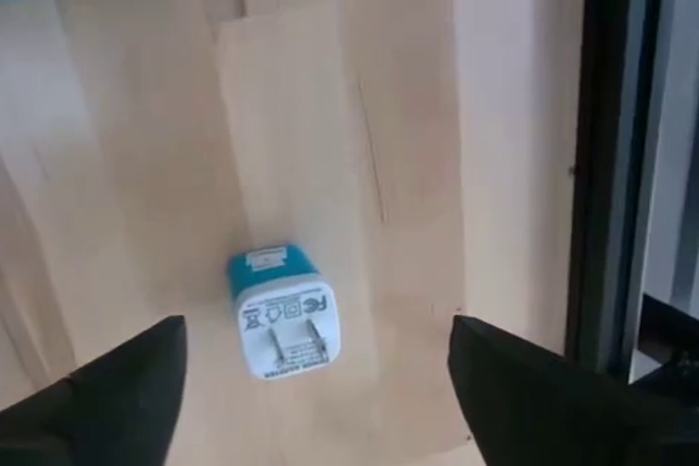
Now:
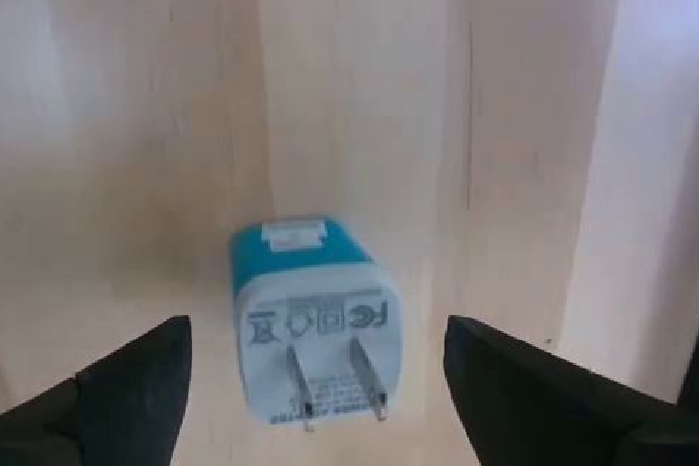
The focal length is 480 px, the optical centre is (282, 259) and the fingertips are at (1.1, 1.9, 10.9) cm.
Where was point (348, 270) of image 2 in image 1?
[299, 278]
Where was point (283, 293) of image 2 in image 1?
[262, 297]
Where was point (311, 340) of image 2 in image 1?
[282, 323]
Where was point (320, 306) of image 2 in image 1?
[285, 302]
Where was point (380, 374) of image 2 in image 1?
[326, 340]
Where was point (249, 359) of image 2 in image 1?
[246, 339]
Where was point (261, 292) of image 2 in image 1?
[249, 297]
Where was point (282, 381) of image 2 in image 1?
[268, 351]
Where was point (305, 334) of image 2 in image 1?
[278, 320]
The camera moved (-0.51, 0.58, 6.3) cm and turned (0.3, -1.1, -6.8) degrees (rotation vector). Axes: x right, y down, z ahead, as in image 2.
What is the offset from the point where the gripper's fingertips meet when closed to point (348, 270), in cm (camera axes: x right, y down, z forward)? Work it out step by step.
Match in image 1: (299, 278)
Lens distortion: small
With the camera's turn undone = (299, 278) rotated by (-0.3, 1.1, 6.8) degrees = (306, 283)
Shift in x = 306 - 348 = -42 px
Pixels from centre = 306 - 282 = 24 px
Depth = (focal length * move right - pixels from centre * move ahead) / shift = (480 * (-0.51) - 24 * 6.3) / (-42) = (-244.8 - 151.2) / (-42) = -396 / (-42) = 9.4 cm
Right of the camera = (x - centre x) * depth / focal length = (348 - 282) * 9.4 / 480 = 1.3 cm
Down from the camera = (y - centre y) * depth / focal length = (270 - 259) * 9.4 / 480 = 0.2 cm
From the fingertips = (right, down, depth) - fingertips = (1.3, 0.2, 9.4) - (1.1, 1.9, 10.9) = (0.2, -1.7, -1.5) cm
Between the fingers? no
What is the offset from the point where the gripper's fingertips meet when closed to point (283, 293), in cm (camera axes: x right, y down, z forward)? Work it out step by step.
Match in image 1: (262, 297)
Lens distortion: small
With the camera's turn undone = (262, 297) rotated by (-0.3, 1.1, 6.8) degrees = (267, 297)
Shift in x = 267 - 283 = -16 px
Pixels from centre = 267 - 282 = -15 px
Depth = (focal length * move right - pixels from centre * move ahead) / shift = (480 * (-0.51) - (-15) * 6.3) / (-16) = (-244.8 - (-94.5)) / (-16) = -150.3 / (-16) = 9.4 cm
Right of the camera = (x - centre x) * depth / focal length = (283 - 282) * 9.4 / 480 = 0.0 cm
Down from the camera = (y - centre y) * depth / focal length = (293 - 259) * 9.4 / 480 = 0.7 cm
From the fingertips = (right, down, depth) - fingertips = (0.0, 0.7, 9.4) - (1.1, 1.9, 10.9) = (-1.1, -1.2, -1.5) cm
Between the fingers? maybe
